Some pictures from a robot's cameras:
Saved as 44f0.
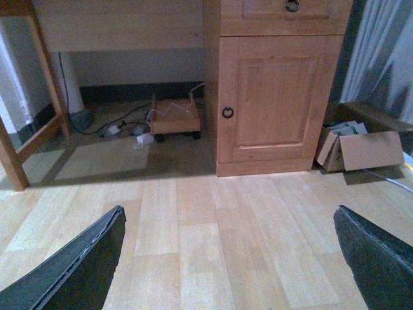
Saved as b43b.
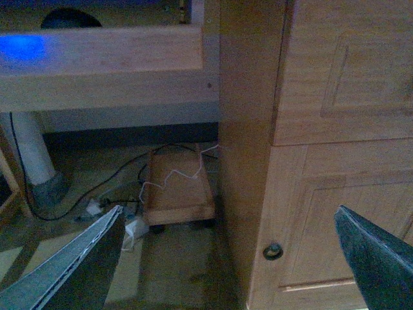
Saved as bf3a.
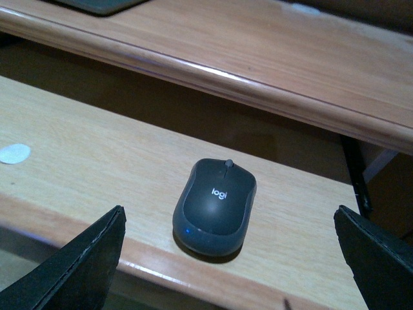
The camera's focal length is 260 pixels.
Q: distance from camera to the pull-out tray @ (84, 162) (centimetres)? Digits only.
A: 23.3
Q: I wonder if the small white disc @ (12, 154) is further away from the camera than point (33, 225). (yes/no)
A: yes
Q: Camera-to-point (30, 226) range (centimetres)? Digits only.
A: 16.1
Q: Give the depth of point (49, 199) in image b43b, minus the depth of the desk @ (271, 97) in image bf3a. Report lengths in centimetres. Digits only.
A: 91.8
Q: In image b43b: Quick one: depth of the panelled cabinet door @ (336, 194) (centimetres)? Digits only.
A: 45.1
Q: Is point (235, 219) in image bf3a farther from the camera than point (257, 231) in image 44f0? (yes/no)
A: no
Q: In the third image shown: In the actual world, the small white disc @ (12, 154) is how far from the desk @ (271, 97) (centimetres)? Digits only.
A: 23.8
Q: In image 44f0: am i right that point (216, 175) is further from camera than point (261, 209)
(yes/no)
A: yes
